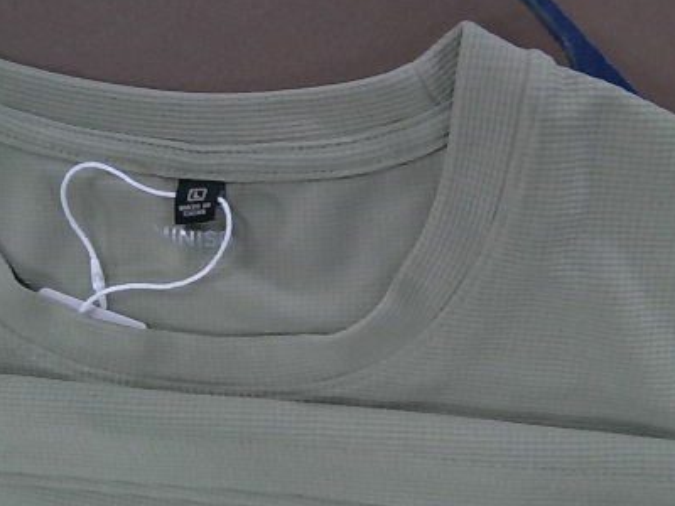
Seen from the camera, the spot at pixel 429,88 lies at a depth of 0.23 meters.
Seen from the camera, the spot at pixel 255,177 lies at a depth of 0.24 meters.
The spot at pixel 193,370 is at a depth of 0.26 meters.
